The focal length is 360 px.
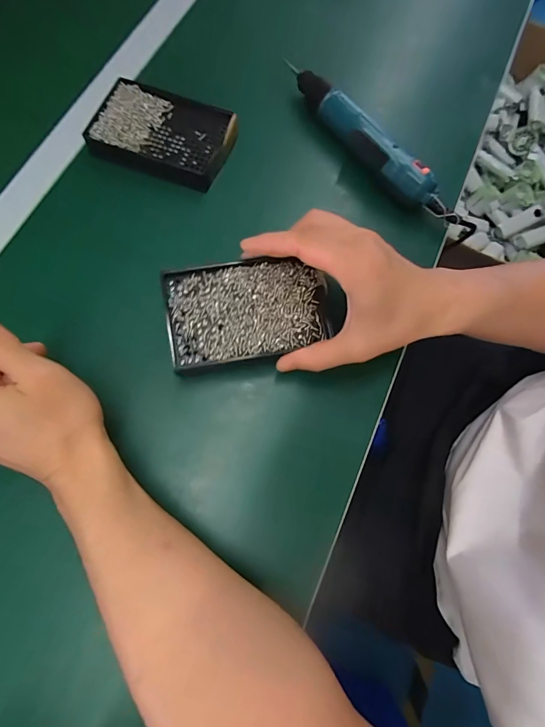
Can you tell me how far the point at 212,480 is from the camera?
0.298 metres

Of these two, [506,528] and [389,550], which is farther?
[389,550]

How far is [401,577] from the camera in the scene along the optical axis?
40.2 centimetres

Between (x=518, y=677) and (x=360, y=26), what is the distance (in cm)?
74.5

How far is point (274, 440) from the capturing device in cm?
32.6

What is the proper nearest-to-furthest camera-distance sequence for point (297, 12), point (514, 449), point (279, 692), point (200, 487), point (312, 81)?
point (279, 692)
point (200, 487)
point (514, 449)
point (312, 81)
point (297, 12)

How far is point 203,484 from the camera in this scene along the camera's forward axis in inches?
11.55

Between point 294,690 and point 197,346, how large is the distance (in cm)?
23.9

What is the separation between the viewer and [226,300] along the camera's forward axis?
30.6cm

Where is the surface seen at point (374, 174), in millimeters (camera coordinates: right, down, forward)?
(102, -191, 367)

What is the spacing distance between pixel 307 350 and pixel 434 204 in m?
0.210

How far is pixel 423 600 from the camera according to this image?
394 millimetres

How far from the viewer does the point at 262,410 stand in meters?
0.323

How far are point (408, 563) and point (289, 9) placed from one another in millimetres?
785

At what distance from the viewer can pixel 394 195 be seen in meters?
0.375

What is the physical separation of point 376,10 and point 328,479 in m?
0.644

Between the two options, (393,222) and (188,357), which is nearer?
(188,357)

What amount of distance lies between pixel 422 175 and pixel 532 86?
1.056m

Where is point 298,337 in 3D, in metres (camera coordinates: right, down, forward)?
(0.021, -0.022, 0.307)

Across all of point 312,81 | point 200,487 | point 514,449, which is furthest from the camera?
point 312,81

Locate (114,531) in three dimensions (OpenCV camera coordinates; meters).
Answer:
(-0.100, 0.107, 0.222)

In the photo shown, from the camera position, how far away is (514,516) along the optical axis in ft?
1.000
